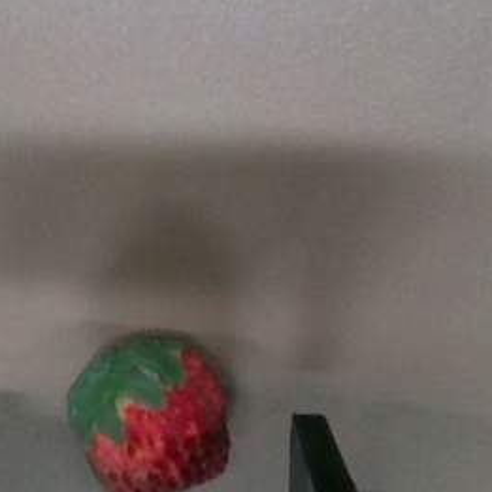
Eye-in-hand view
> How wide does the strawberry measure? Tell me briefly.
roughly 29 mm
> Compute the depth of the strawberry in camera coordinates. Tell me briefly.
Around 140 mm.
